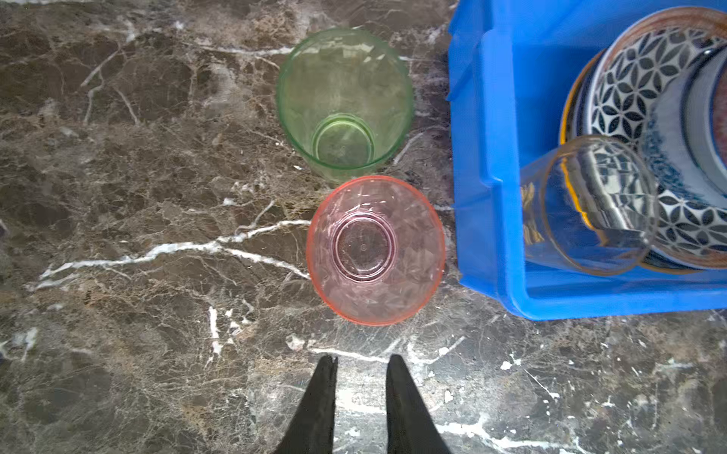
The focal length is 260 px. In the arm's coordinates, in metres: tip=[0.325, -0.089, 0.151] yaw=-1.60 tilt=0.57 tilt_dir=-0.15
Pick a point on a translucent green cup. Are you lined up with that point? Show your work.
Translucent green cup: at (349, 111)
Where the gripper would land: (345, 302)
Error right in the picture: about 0.004 m
Error up in the picture: about 0.166 m
Picture right, in the arm's axes = (cos(yaw), sin(yaw)) = (cos(-1.60), sin(-1.60)) = (-0.029, -1.000)
Picture up, in the arm's axes = (-sin(yaw), cos(yaw)) = (1.000, -0.029)
Move = error right * picture right + error up * picture up = 0.004 * (-0.029, -1.000) + 0.166 * (1.000, -0.029) = (0.166, -0.009) m
Goal = tip + move = (0.325, -0.089) + (0.166, -0.009) = (0.491, -0.098) m
Length of the move = sqrt(0.166^2 + (-0.009)^2) = 0.166 m
Lined up (within 0.02 m)? 0.166 >= 0.02, so no
